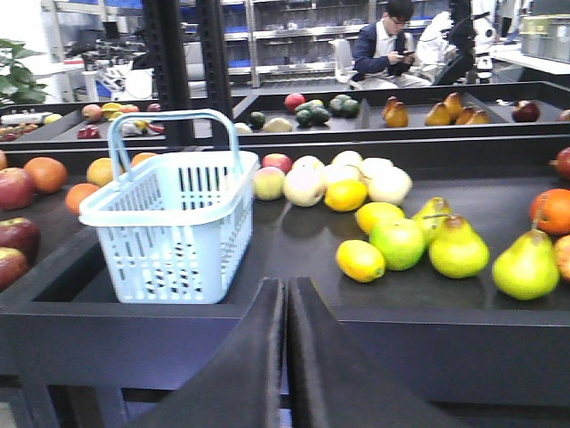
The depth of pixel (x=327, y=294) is sixty-one centimetres.
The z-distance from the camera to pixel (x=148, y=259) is fifty-six centimetres.
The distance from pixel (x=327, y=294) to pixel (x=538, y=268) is twenty-six centimetres.
